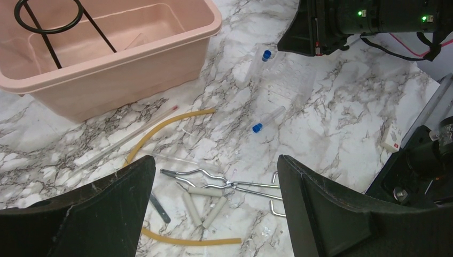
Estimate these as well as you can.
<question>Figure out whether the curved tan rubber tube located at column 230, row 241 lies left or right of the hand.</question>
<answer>Right, I think.</answer>
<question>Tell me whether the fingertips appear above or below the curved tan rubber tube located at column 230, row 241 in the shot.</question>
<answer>The fingertips appear above the curved tan rubber tube located at column 230, row 241 in the shot.</answer>
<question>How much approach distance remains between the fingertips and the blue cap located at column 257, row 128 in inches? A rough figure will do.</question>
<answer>I'd say 8 inches.</answer>
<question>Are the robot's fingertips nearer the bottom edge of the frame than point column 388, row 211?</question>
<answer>No.</answer>
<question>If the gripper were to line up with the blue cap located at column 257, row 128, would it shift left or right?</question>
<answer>Right!</answer>
